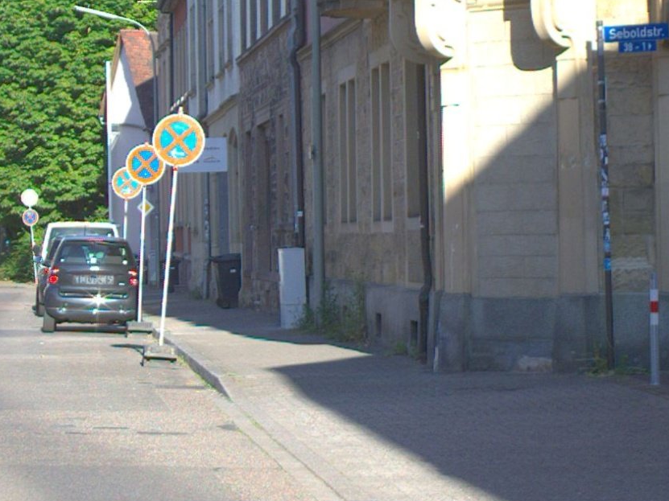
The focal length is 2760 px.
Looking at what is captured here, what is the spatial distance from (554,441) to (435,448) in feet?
2.77

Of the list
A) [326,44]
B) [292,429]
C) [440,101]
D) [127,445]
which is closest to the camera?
[127,445]

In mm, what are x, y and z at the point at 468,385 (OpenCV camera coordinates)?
(1206, 1214, 24956)

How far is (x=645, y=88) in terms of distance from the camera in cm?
2599

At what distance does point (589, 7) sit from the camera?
25745mm

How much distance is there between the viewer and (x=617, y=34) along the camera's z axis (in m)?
25.9

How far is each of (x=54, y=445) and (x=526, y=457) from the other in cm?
354

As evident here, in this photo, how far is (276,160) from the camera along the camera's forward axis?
5084 centimetres

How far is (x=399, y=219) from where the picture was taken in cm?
3354

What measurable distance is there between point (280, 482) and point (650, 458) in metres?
2.53

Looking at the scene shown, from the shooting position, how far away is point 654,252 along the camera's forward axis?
26044 millimetres

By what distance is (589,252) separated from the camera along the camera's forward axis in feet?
85.5

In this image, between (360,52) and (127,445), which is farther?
(360,52)

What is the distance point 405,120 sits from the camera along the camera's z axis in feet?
108

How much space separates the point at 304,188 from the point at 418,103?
14.7m

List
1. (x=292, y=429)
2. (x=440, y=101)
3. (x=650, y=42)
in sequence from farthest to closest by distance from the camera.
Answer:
(x=440, y=101) → (x=650, y=42) → (x=292, y=429)

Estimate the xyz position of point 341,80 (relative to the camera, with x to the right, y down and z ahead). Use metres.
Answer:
(0.10, -2.32, 37.90)

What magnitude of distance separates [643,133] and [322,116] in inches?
639

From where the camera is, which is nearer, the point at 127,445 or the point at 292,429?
the point at 127,445

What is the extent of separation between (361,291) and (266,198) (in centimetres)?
1694

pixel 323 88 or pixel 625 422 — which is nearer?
pixel 625 422

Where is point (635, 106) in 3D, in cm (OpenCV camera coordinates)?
(281, -134, 2596)

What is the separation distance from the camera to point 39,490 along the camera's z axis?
16.0m
